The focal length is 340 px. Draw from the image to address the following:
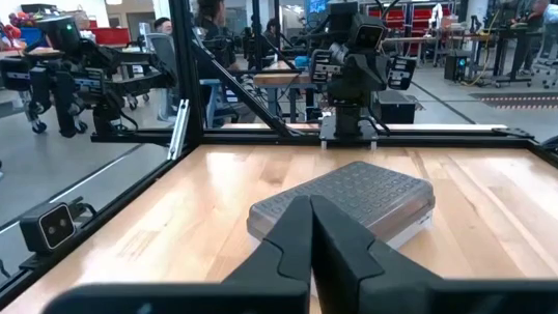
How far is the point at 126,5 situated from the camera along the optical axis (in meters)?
4.49

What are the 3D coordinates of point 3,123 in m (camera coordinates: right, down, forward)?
(-3.772, -0.455, 4.595)

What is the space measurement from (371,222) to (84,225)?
1.281ft

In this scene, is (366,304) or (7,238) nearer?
(366,304)

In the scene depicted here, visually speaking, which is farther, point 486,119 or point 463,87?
point 463,87

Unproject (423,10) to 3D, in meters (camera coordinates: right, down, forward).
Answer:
(2.067, -2.087, 4.764)

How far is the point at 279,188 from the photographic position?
22.31 inches

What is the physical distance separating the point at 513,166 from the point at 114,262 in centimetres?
66.7

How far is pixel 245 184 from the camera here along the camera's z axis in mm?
586

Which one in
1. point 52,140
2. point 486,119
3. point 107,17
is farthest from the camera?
point 107,17

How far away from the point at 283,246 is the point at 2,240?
8.547 feet

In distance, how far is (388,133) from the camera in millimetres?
764

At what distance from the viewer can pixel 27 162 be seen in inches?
127.70

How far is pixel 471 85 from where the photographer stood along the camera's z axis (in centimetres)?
476.7

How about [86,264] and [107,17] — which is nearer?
[86,264]

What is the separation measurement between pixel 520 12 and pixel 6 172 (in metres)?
6.30

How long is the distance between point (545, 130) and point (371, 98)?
3.28 metres

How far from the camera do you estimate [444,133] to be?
765 mm

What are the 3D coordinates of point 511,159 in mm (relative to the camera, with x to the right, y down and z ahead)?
(448, 4, 640)

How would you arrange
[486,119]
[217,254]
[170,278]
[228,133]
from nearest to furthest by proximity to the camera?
[170,278]
[217,254]
[228,133]
[486,119]

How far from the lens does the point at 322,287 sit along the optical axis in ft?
0.28

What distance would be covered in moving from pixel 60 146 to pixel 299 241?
4313 mm

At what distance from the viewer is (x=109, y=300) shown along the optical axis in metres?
0.03
